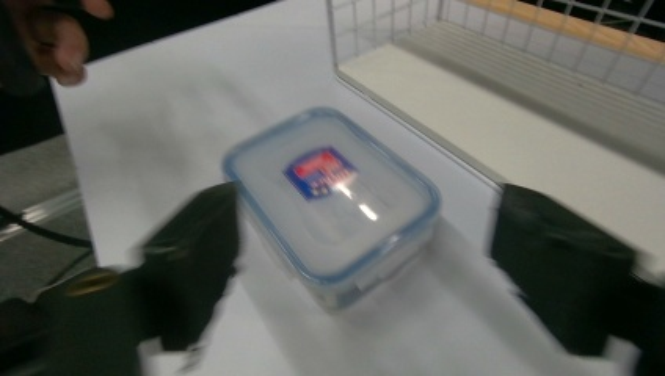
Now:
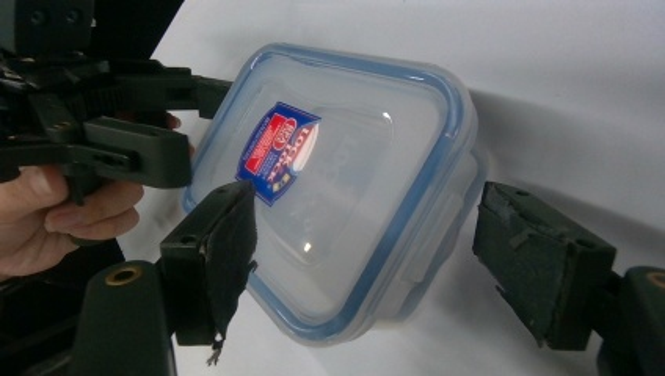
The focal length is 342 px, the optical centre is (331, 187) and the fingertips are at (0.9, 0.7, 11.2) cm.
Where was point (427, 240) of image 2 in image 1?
[392, 262]
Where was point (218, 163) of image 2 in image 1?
[268, 156]
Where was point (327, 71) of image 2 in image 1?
[369, 149]
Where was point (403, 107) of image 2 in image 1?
[408, 192]
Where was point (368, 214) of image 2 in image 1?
[368, 234]
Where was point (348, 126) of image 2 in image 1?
[374, 185]
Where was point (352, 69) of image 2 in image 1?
[386, 158]
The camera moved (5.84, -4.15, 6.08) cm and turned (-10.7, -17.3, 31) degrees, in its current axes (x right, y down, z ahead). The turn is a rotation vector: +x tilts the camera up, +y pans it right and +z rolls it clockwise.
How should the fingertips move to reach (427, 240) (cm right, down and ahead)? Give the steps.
Same point in image 1: (392, 262)
Lens distortion: small
With the camera's turn undone = (392, 262) rotated by (10.7, 17.3, -31) degrees = (519, 129)
Disparity in y = 129 - 240 = -111 px
Pixels from centre = 129 - 187 = -58 px
Depth = (focal length * move down - pixels from centre * move ahead) / disparity = (342 * (-4.15) - (-58) * 6.08) / (-111) = (-1419.3 - (-352.64)) / (-111) = -1066.66 / (-111) = 9.6 cm
Right of the camera = (x - centre x) * depth / focal length = (427 - 331) * 9.6 / 342 = 2.7 cm
Down from the camera = (y - centre y) * depth / focal length = (240 - 187) * 9.6 / 342 = 1.5 cm
Offset = (right, down, depth) - fingertips = (2.7, 1.5, 9.6) - (0.9, 0.7, 11.2) = (1.8, 0.8, -1.6) cm
Between the fingers? yes
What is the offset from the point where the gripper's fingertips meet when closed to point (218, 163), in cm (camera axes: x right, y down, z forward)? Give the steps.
Same point in image 1: (268, 156)
Lens distortion: small
With the camera's turn undone = (268, 156) rotated by (10.7, 17.3, -31) degrees = (343, 104)
Disparity in x = 343 - 218 = 125 px
Pixels from centre = 343 - 331 = 12 px
Depth = (focal length * move right - pixels from centre * move ahead) / disparity = (342 * 5.84 - 12 * 6.08) / 125 = (1997.28 - 72.96) / 125 = 1924.32 / 125 = 15.4 cm
Right of the camera = (x - centre x) * depth / focal length = (218 - 331) * 15.4 / 342 = -5.1 cm
Down from the camera = (y - centre y) * depth / focal length = (163 - 187) * 15.4 / 342 = -1.1 cm
Offset = (right, down, depth) - fingertips = (-5.1, -1.1, 15.4) - (0.9, 0.7, 11.2) = (-6.0, -1.8, 4.2) cm
Between the fingers? no
